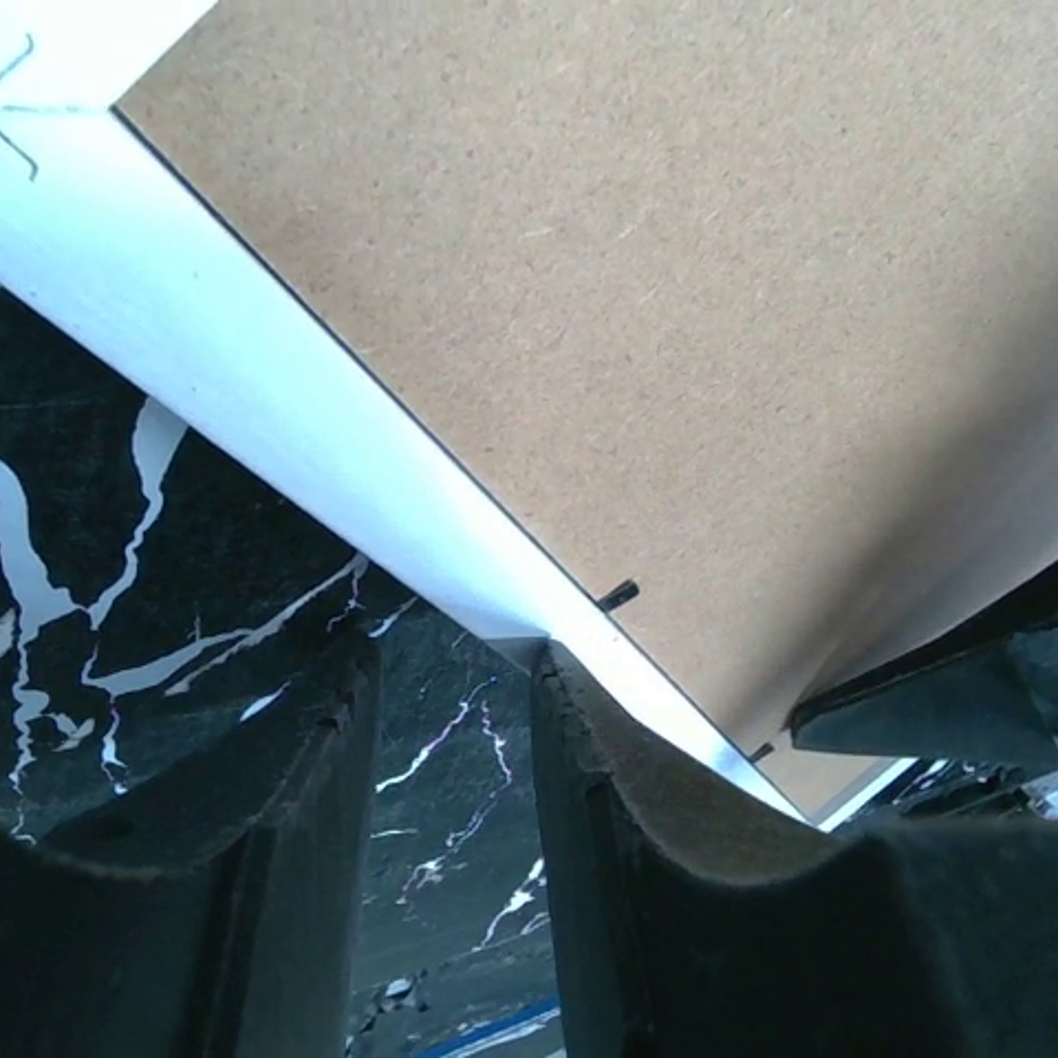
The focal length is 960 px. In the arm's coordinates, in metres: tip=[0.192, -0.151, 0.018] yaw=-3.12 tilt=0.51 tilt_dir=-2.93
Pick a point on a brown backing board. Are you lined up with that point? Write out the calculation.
Brown backing board: pixel (810, 281)
Going straight down, the gripper lands at: (427, 618)
Error right in the image ≈ 0.054 m
Error up in the image ≈ 0.052 m
Image right, in the arm's axes = (cos(yaw), sin(yaw)) = (cos(-3.12), sin(-3.12)) = (-1.000, -0.022)
Image up, in the arm's axes = (-sin(yaw), cos(yaw)) = (0.022, -1.000)
Move = error right × image right + error up × image up = 0.054 × (-1.000, -0.022) + 0.052 × (0.022, -1.000) = (-0.053, -0.053) m
Target = tip + move = (0.192, -0.151) + (-0.053, -0.053) = (0.139, -0.204) m
Distance to move = √((-0.053)² + (-0.053)²) = 0.075 m
Lined up (within 0.02 m)? 0.075 ≥ 0.02, so no
